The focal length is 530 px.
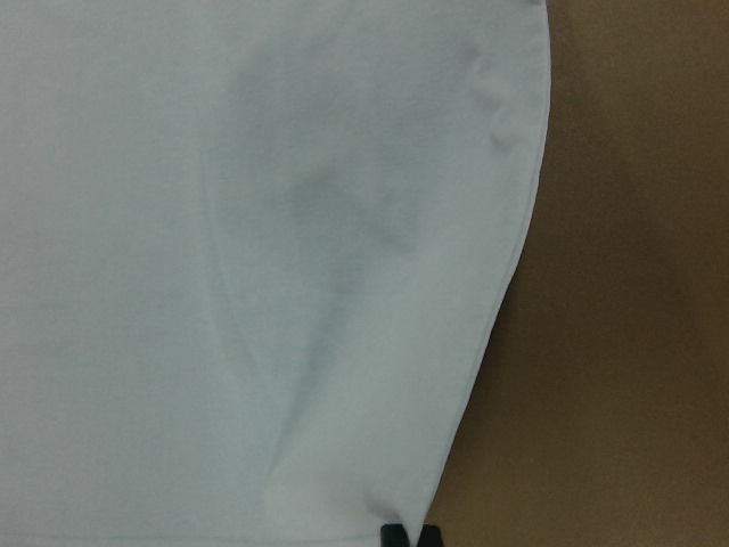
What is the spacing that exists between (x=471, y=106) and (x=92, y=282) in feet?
0.783

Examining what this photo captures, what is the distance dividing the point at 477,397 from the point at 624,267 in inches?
3.69

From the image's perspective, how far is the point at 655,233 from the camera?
0.247 m

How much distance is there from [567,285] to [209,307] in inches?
7.49

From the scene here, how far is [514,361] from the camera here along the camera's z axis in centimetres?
25.8

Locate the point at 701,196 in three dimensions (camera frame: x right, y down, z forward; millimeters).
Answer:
(155, -35, 244)

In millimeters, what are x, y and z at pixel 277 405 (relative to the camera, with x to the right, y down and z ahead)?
(-48, 72, 283)

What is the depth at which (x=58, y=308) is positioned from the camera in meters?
0.318

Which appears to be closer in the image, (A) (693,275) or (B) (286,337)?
(A) (693,275)

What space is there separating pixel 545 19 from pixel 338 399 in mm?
217

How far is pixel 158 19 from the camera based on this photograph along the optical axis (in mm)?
310

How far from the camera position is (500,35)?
26.7cm

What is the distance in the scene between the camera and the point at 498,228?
0.261 metres

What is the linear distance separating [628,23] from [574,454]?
210mm

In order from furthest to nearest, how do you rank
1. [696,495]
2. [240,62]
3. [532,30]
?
[240,62]
[532,30]
[696,495]

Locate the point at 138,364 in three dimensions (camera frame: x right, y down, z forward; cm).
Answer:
(-13.1, 5.3, 30.3)

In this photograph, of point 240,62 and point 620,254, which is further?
point 240,62

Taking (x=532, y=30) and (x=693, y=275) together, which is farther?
(x=532, y=30)

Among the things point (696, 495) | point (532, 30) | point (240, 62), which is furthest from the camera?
point (240, 62)

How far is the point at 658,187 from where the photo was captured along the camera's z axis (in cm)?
24.8

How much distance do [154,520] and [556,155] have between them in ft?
0.956

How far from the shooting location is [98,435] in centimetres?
30.6

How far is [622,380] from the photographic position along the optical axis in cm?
24.7
